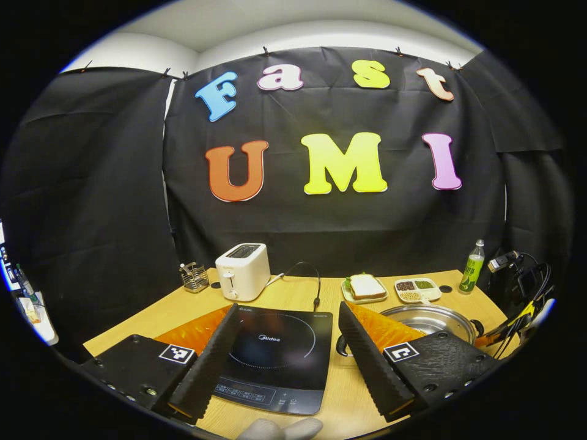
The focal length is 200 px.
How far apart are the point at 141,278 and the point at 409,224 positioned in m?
1.23

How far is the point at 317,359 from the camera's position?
0.27 meters

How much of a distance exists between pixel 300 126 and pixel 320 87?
0.26 m

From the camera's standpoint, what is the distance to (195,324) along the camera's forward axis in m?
0.10

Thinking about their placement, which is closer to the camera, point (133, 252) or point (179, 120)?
point (133, 252)

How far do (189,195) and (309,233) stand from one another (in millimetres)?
594

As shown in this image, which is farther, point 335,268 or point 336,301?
point 335,268

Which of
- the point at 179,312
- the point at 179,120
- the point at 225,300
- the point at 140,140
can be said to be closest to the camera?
the point at 179,312

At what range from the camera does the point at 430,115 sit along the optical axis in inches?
23.85

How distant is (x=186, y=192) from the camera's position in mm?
827

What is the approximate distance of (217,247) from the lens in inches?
33.80

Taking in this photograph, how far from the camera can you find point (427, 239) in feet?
2.31

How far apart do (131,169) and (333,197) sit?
0.92 meters

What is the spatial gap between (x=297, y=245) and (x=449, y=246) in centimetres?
71.8

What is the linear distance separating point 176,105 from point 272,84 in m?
0.56

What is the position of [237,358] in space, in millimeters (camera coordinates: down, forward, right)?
(294, 267, -105)

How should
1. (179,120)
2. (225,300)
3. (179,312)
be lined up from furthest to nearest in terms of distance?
(179,120) → (225,300) → (179,312)

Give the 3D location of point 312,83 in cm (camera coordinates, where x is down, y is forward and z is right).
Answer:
(-72.6, 69.7, 9.0)

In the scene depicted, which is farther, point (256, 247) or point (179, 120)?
point (179, 120)

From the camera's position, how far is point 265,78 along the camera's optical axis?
0.71 metres

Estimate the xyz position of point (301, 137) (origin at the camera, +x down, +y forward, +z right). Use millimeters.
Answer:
(-396, 756, 35)

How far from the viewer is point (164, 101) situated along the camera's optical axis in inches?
27.59

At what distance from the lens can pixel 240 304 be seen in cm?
54.4
